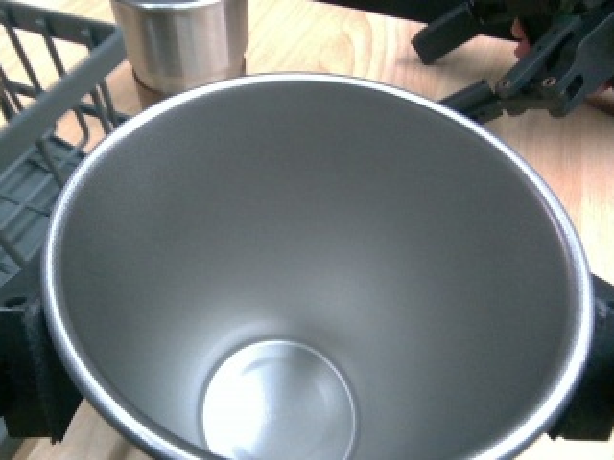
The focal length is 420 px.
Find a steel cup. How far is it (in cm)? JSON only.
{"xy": [306, 250], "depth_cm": 11.8}
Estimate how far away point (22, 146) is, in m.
0.115
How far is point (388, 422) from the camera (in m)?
0.100
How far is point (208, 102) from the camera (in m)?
0.089
